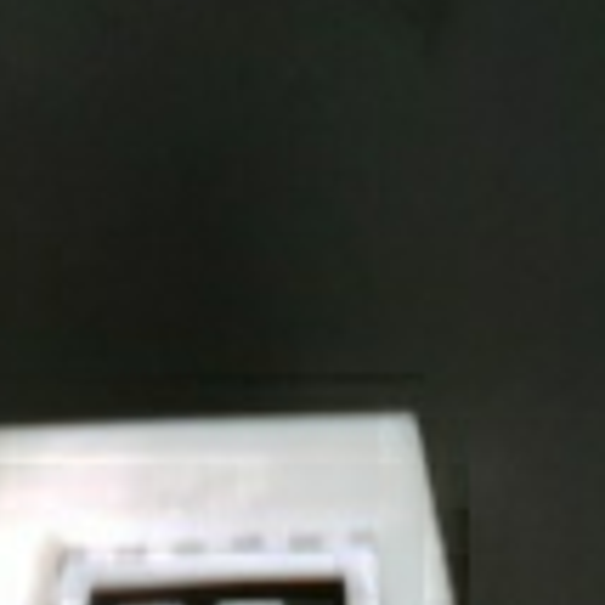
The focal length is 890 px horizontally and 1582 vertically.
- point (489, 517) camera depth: 0.14 meters
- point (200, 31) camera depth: 0.13 meters
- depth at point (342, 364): 0.14 meters
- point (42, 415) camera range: 0.14 meters
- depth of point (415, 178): 0.13 meters
